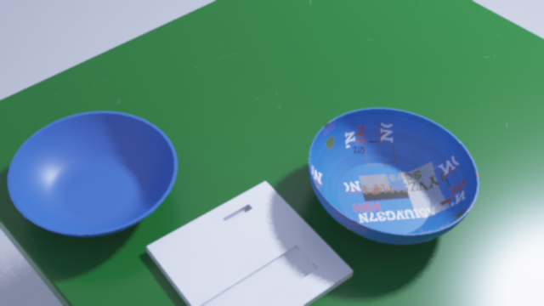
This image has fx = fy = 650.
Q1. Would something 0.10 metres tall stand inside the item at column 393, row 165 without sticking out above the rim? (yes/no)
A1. No.

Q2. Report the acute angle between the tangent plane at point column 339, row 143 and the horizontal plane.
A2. 52°.

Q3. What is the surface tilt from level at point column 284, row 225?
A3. 0°.

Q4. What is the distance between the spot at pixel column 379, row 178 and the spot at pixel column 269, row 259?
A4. 0.18 metres.

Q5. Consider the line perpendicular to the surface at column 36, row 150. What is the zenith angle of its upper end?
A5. 58°.

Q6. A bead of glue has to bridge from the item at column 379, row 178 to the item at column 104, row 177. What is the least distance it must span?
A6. 0.14 metres.

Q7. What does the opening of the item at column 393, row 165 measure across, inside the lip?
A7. 0.18 metres.

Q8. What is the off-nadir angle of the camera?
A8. 43°.

